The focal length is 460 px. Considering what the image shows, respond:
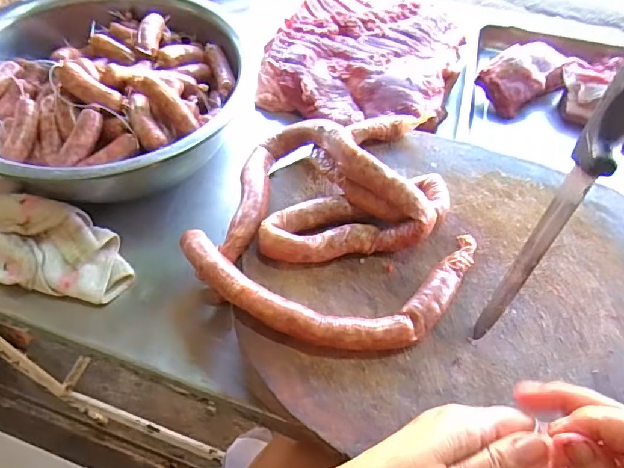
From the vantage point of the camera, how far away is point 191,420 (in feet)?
3.685

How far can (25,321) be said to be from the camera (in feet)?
1.646

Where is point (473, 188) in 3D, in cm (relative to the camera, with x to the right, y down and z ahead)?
(18.1, -5.1, 51.4)

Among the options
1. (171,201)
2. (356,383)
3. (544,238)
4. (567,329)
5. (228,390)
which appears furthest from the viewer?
(171,201)

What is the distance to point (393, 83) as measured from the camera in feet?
2.296

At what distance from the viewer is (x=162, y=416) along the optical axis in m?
1.120

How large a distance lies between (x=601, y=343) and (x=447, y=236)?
0.544 feet

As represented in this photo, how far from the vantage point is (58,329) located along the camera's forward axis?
492 millimetres

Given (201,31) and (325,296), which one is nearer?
(325,296)

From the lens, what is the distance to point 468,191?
512 millimetres

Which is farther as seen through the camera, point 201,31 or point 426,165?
point 201,31

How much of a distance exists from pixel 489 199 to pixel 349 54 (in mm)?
364

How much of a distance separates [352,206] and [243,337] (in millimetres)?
170

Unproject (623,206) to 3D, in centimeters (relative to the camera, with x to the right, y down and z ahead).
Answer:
(34.9, -3.1, 51.3)

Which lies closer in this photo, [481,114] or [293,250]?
[293,250]

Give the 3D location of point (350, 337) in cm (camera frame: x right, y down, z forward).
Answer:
(3.2, 8.5, 37.9)

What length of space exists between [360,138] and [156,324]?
12.25 inches

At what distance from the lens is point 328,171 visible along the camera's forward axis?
1.581 ft

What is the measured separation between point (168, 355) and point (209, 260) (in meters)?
0.133

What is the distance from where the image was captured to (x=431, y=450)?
224 millimetres

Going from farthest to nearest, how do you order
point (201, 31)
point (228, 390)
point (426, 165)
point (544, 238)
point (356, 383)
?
point (201, 31) → point (426, 165) → point (228, 390) → point (356, 383) → point (544, 238)

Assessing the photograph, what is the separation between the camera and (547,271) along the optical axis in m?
0.455

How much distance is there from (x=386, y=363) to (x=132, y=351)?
26.6 centimetres
